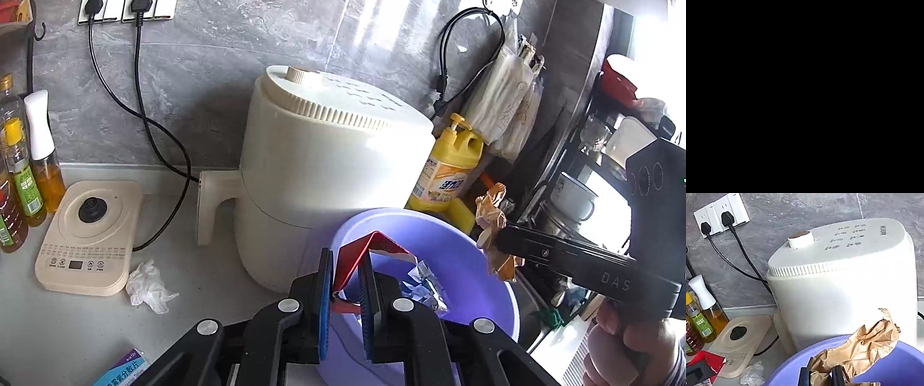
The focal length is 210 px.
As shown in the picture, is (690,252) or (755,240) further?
(690,252)

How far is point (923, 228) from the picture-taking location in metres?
0.36

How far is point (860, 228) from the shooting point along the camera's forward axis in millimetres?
300

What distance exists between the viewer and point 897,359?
0.666 feet

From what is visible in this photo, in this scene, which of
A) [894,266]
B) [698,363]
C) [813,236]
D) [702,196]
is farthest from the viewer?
[702,196]

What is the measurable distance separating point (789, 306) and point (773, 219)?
0.913ft

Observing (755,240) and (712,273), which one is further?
(712,273)

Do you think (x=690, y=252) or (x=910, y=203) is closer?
(x=910, y=203)

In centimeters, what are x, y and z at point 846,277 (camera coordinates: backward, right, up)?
(-21.7, 4.4, 1.3)

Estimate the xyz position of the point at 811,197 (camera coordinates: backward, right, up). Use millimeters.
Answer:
(-411, 12, 192)

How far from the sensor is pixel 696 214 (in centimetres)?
51.9

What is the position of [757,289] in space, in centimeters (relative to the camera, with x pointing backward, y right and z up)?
(-60.1, -13.8, 0.2)

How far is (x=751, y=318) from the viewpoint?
2.062ft

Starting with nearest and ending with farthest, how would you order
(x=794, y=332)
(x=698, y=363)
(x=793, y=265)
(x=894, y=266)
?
1. (x=698, y=363)
2. (x=894, y=266)
3. (x=793, y=265)
4. (x=794, y=332)

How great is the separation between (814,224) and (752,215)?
15.6cm

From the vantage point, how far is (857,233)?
0.28m

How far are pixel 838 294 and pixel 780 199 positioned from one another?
30.3 centimetres

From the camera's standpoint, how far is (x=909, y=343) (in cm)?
26.5

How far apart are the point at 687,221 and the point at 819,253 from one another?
51.1cm

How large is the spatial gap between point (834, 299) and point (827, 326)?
0.132ft

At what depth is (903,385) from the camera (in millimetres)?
202

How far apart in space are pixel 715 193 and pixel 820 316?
1.447 feet

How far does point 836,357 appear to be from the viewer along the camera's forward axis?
124 millimetres
